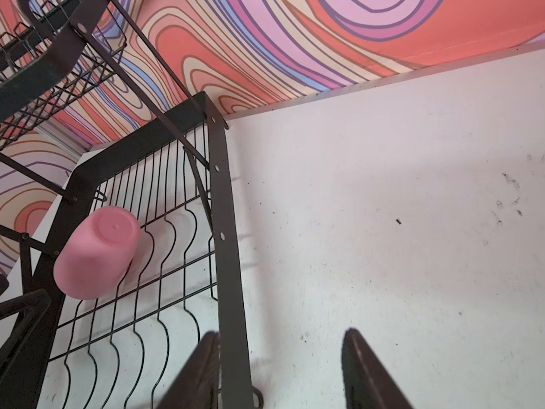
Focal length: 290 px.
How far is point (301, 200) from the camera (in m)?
0.351
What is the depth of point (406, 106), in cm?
35.7
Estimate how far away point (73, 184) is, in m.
0.498
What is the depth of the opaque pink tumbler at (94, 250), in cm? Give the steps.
Actual size ≈ 7.2 cm
Edge pixels: (71, 236), (125, 270)
Size in the image = √((125 − 71)² + (270 − 236)²) = 64 px
Distance = focal length × actual size / size in the image = 290 × 7.2 / 64 = 32.6 cm
